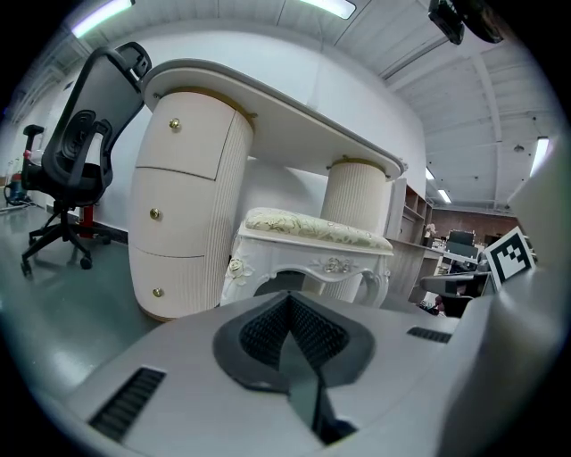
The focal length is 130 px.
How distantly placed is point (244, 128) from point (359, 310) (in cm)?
50.2

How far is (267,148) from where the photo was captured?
1.887 ft

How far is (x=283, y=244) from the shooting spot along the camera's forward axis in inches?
7.35

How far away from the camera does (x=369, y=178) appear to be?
19.75 inches

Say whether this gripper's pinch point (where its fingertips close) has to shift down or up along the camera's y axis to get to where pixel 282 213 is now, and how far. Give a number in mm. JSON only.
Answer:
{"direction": "up", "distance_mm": 72}

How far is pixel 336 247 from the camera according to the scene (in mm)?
210

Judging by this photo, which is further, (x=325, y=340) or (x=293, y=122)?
(x=293, y=122)

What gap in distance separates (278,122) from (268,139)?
12.9cm

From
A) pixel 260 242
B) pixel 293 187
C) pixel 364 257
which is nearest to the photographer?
pixel 260 242

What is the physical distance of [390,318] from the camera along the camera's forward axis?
0.061 metres

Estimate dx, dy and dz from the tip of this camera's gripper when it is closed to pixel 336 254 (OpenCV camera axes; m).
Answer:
(0.078, -0.006, 0.108)

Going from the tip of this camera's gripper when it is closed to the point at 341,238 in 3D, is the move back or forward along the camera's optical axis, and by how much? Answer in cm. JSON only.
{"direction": "forward", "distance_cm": 10.2}

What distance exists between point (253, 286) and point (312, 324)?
11.7 cm

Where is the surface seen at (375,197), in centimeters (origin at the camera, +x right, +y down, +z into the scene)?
(38.6, -12.7, 51.6)

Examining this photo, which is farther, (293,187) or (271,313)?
(293,187)

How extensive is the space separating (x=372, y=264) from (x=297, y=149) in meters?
0.518

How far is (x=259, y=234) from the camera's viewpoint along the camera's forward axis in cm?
17.1

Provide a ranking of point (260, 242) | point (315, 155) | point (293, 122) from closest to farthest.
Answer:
point (260, 242)
point (293, 122)
point (315, 155)

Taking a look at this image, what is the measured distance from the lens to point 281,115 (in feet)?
1.110

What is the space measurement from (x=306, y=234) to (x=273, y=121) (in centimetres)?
40.6

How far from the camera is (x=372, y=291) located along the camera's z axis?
0.280 meters

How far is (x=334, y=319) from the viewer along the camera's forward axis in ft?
0.217

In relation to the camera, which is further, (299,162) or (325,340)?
(299,162)

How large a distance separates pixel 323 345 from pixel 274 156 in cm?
73.7

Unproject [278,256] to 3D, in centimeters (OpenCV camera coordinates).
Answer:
(-1.0, 4.2, 18.6)

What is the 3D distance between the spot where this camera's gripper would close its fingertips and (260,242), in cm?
8.4

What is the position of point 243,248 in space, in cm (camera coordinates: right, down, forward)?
(-5.6, 2.8, 16.8)
